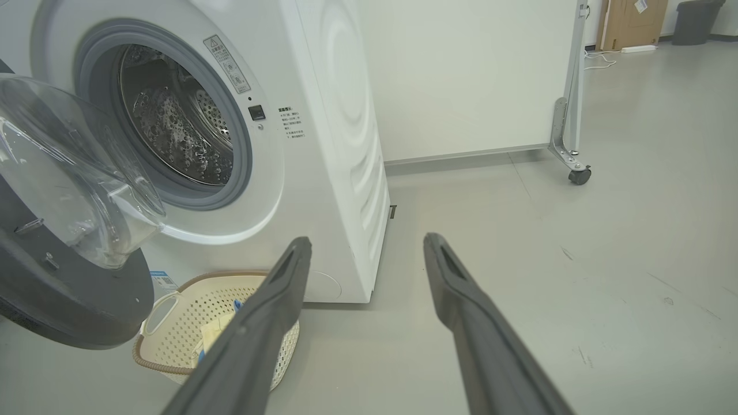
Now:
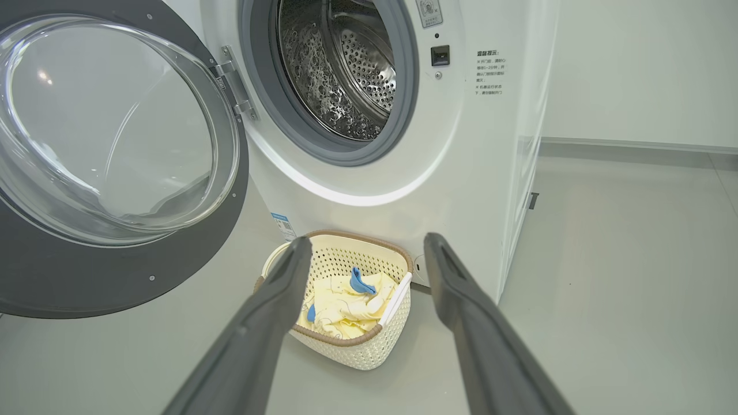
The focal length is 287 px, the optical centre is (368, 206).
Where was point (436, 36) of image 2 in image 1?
[249, 98]
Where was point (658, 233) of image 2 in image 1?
[480, 215]
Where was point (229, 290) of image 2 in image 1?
[113, 365]
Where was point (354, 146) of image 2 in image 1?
[216, 190]
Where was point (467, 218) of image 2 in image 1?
[318, 232]
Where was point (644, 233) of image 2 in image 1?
[472, 218]
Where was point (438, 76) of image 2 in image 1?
[260, 127]
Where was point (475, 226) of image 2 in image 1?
[326, 238]
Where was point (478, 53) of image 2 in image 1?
[279, 109]
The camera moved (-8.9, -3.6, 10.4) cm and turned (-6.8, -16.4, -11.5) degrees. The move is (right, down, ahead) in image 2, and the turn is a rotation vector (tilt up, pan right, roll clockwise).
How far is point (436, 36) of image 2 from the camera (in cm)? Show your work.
Match in image 1: (249, 98)
Lens distortion: small
Without the rotation = (249, 98) rotated by (6.8, 16.4, 11.5) degrees = (359, 52)
Disparity in x = 359 - 436 = -77 px
Pixels from centre = 359 - 368 = -9 px
Depth = (focal length * move right - pixels from centre * move ahead) / disparity = (287 * (-8.9) - (-9) * 10.4) / (-77) = (-2554.3 - (-93.6)) / (-77) = -2460.7 / (-77) = 32.0 cm
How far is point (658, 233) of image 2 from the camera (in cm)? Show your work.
Match in image 1: (480, 215)
Lens distortion: too large to triangulate
Depth by eye: about 60.8 cm
